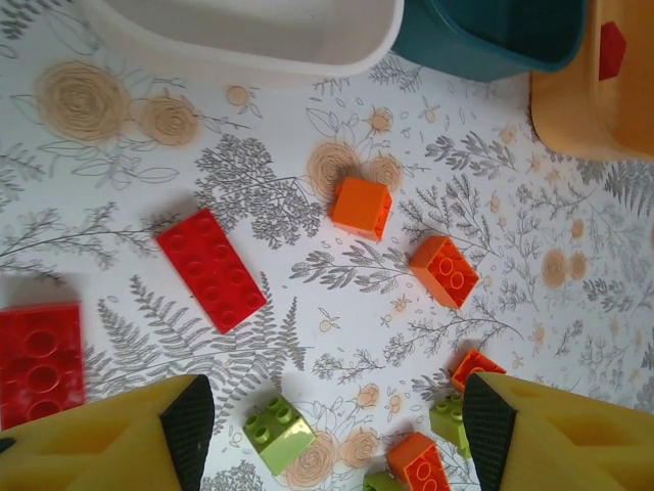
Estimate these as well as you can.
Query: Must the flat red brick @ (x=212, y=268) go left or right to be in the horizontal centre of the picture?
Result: right
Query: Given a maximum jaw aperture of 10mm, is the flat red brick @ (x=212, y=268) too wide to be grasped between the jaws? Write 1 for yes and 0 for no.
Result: 1
